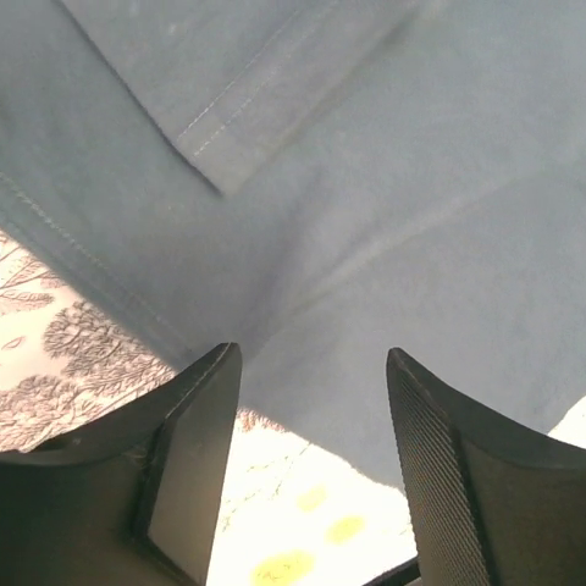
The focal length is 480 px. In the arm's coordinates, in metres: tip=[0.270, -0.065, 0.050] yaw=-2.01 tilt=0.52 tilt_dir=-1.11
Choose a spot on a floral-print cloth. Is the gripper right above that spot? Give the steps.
Floral-print cloth: at (32, 363)
Going straight down, the gripper lands at: (281, 309)
Error right in the image ≈ -0.084 m
Error up in the image ≈ -0.006 m
Image right, in the arm's axes = (cos(yaw), sin(yaw)) = (cos(-2.01), sin(-2.01)) = (-0.425, -0.905)
Image up, in the arm's axes = (-sin(yaw), cos(yaw)) = (0.905, -0.425)
Move = error right × image right + error up × image up = -0.084 × (-0.425, -0.905) + (-0.006) × (0.905, -0.425) = (0.030, 0.079) m
New position = tip + move = (0.270, -0.065) + (0.030, 0.079) = (0.300, 0.014) m
Length of the move = √(0.030² + 0.079²) = 0.085 m
Lined up (within 0.02 m)? 0.085 ≥ 0.02, so no
